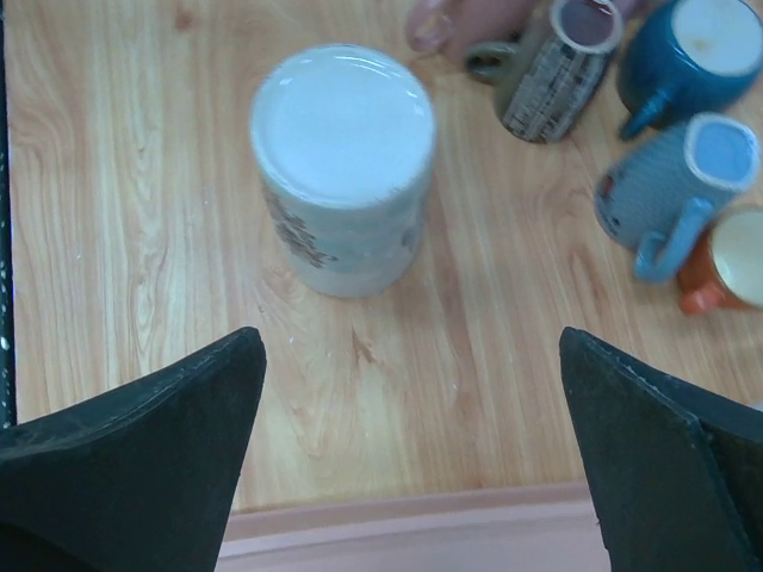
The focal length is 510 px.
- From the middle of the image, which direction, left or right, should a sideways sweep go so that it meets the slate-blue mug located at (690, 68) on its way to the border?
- right
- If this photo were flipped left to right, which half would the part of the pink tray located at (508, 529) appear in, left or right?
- left
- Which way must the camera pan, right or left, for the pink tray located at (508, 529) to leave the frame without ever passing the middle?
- left
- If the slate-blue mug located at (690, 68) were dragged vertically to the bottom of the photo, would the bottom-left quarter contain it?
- no
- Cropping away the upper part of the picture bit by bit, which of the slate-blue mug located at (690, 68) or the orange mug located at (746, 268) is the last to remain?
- the orange mug
